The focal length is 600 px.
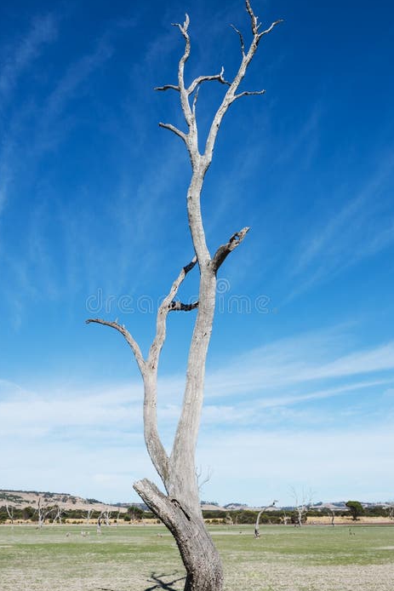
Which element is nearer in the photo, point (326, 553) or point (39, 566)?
point (39, 566)

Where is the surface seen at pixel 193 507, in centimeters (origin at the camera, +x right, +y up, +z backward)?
(-6, -340, -962)

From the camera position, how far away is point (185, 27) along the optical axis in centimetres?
1189

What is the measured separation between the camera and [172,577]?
1995cm

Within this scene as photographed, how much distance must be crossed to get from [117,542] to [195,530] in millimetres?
35347

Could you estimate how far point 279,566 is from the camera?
77.6 ft

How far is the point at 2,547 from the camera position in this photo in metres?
35.0

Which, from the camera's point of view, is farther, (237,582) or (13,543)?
(13,543)

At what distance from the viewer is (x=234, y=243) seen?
10.2 metres

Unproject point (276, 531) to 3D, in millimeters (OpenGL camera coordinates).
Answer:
(7978, -23624, -60380)

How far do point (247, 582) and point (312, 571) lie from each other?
14.8ft

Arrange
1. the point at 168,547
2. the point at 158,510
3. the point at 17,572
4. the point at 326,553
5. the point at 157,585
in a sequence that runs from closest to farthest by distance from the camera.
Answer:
the point at 158,510 → the point at 157,585 → the point at 17,572 → the point at 326,553 → the point at 168,547

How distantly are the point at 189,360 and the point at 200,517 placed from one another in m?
2.58

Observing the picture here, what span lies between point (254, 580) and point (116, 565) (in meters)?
8.12

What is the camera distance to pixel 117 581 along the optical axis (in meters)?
19.0

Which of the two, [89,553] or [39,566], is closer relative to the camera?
[39,566]

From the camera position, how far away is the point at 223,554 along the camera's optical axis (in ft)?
97.4

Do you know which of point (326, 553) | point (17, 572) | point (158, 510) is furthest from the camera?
point (326, 553)

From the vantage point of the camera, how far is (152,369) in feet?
35.4

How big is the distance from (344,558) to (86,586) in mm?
14457

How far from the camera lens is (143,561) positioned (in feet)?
86.7

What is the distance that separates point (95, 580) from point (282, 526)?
2573 inches

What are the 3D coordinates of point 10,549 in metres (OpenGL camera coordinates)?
(-10.33, -14.07, -33.06)
